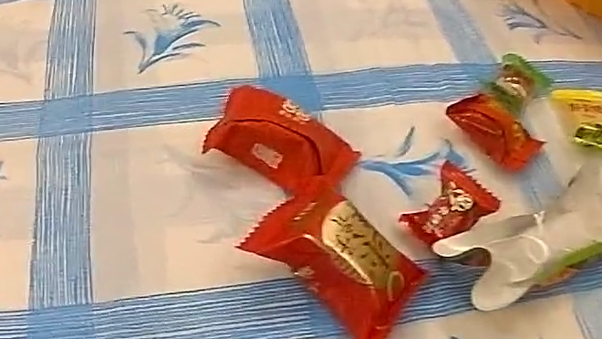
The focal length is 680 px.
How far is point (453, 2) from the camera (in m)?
0.403
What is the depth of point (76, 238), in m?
0.283
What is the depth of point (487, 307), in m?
0.253
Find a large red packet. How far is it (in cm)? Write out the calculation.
Pixel: (316, 231)
Edge pixels: (275, 208), (400, 311)
Span in the image = sqrt((400 - 275)^2 + (311 - 208)^2) = 162 px
Actual span ≈ 6.3 cm
Distance from the camera = focal length * actual span / span in the image = 680 * 6.3 / 162 = 26.4 cm
